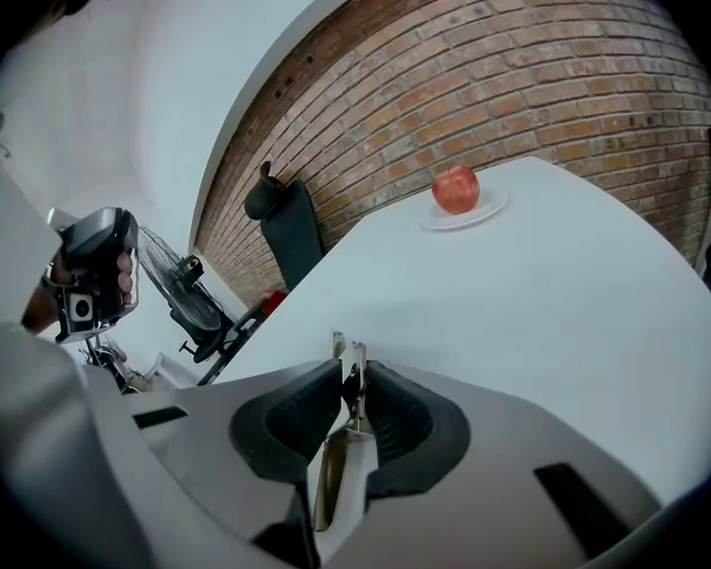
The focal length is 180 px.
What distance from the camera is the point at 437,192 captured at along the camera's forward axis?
269 mm

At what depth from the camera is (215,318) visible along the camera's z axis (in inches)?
37.67

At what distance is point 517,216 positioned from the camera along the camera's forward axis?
187 mm

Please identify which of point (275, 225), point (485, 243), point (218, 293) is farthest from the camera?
point (218, 293)

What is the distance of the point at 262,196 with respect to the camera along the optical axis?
0.676 meters

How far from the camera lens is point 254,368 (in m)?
0.250

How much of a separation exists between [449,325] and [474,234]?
150mm

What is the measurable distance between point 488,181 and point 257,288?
1948mm

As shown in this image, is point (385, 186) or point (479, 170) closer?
point (479, 170)

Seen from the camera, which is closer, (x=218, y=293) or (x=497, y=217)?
(x=497, y=217)

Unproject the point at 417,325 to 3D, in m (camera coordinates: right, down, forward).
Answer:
(0.059, 0.039, 0.163)

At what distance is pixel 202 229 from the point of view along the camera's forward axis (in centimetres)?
147.6

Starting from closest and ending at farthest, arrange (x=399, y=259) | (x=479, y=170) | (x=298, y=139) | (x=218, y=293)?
1. (x=399, y=259)
2. (x=479, y=170)
3. (x=298, y=139)
4. (x=218, y=293)

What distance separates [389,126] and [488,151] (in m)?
0.315

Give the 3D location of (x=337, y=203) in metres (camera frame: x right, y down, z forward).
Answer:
(-0.079, -0.348, 0.723)

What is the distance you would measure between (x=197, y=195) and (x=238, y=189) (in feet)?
1.206

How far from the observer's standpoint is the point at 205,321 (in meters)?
0.916

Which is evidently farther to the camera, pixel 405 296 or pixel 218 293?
pixel 218 293

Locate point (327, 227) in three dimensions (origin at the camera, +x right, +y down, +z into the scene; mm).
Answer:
(-134, -277, 832)

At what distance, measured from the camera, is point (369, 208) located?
26.65 inches

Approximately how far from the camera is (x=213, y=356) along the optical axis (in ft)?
6.655

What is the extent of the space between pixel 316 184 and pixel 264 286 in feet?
4.021
